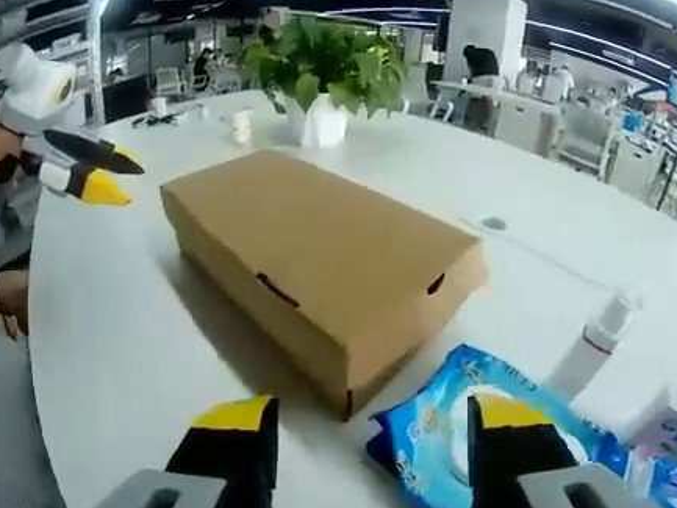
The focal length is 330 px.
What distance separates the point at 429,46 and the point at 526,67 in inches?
70.81

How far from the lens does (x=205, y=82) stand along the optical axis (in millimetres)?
5108

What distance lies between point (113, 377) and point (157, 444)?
82mm

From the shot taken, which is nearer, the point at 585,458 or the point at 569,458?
the point at 569,458

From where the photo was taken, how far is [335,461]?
18.8 centimetres

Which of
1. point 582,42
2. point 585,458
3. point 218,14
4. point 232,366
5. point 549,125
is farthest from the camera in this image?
point 218,14

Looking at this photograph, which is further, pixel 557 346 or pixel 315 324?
pixel 557 346

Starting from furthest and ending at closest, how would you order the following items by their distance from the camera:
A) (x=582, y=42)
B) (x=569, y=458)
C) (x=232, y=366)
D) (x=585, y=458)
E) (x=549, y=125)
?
(x=582, y=42), (x=549, y=125), (x=232, y=366), (x=585, y=458), (x=569, y=458)

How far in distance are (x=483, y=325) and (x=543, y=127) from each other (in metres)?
3.093

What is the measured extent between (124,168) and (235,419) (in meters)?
0.304

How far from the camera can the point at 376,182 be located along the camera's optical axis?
0.566 metres

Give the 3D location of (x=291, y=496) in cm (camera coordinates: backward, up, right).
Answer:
(-16.6, -15.2, -3.3)

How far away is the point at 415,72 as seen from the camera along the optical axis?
9.202 feet

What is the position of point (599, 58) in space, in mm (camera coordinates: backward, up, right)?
(-3757, 3626, 4627)

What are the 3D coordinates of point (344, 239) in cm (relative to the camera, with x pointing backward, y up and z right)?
(-23.7, 1.0, 0.4)

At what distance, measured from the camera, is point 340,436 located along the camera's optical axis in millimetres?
204

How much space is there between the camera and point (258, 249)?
0.225 meters

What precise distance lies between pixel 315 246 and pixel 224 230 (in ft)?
0.248

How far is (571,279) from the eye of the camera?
348mm

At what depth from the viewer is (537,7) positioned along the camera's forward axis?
3742 millimetres

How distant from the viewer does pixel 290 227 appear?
0.820 feet

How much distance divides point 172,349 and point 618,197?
987mm

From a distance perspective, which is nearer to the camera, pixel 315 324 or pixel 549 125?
pixel 315 324
